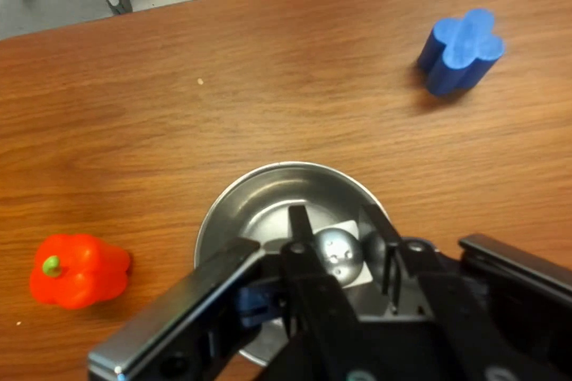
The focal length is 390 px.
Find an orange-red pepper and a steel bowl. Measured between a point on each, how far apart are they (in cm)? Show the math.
Orange-red pepper: pixel (77, 278), depth ≈ 23.9 cm
Steel bowl: pixel (247, 213), depth ≈ 27.1 cm
Offset in the image plane ≈ 10.9 cm
Depth offset = 27.1 - 23.9 = 3.2 cm
Total distance = √(offset in the image plane² + depth offset²) = √(10.9² + 3.2²) = 11.4 cm
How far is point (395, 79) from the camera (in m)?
0.288
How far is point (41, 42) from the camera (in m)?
0.339
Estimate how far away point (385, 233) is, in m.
0.141
